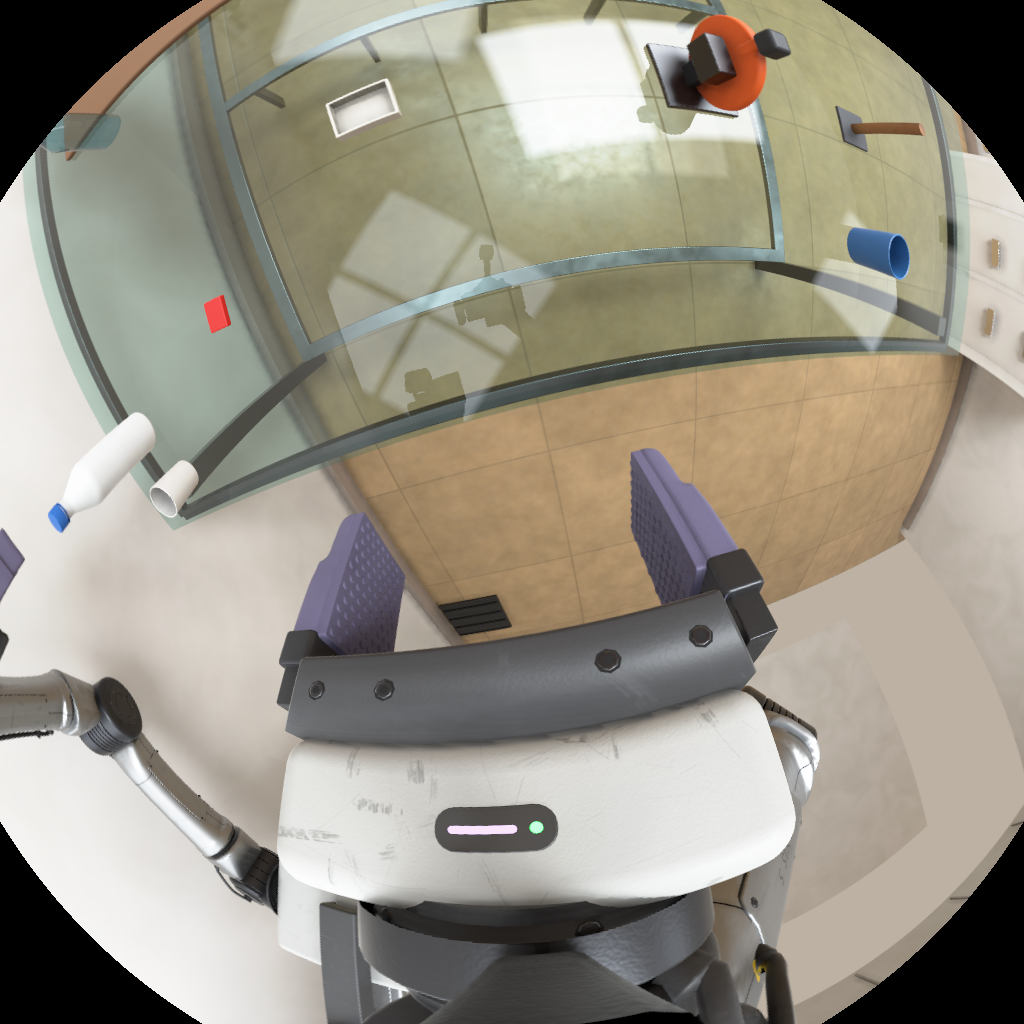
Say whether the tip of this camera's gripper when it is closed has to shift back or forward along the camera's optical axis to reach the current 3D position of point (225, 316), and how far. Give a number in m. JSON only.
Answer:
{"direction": "forward", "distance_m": 0.131}

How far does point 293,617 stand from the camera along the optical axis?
864 mm

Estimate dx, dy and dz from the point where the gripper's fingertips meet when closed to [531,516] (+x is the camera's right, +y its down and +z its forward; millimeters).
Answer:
(85, 16, 1393)

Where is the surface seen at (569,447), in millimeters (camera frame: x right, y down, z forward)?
(214, -240, 1314)

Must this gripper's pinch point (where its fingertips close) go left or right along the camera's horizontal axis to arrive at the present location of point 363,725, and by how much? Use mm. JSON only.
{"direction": "left", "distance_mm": 25}

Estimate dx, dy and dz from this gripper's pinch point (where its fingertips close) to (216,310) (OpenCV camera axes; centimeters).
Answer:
(-31.8, -22.2, 12.2)

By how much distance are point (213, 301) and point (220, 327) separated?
32 mm

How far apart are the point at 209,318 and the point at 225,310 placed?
24 mm

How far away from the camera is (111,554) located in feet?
1.18

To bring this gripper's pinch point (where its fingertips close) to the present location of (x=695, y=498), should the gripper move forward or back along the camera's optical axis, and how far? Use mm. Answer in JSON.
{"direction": "back", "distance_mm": 41}

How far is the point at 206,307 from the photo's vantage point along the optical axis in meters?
0.25

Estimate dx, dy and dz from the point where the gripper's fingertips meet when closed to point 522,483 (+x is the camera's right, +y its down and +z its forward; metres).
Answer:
(0.044, -0.115, 1.278)

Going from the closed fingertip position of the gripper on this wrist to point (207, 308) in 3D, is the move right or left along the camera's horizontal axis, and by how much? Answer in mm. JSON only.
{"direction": "left", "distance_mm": 331}

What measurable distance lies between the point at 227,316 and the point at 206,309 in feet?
0.10

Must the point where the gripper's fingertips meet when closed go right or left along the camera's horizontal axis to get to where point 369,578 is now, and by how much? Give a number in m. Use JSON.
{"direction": "left", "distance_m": 0.046}

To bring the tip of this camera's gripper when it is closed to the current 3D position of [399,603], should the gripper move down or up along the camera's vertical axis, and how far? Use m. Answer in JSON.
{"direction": "down", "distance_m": 0.033}

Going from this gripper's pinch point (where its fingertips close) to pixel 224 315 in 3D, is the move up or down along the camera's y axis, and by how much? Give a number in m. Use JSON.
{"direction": "up", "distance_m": 0.216}

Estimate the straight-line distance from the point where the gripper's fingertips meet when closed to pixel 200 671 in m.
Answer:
0.82

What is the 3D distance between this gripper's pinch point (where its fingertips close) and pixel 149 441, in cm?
56.3

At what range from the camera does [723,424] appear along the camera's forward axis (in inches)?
49.97
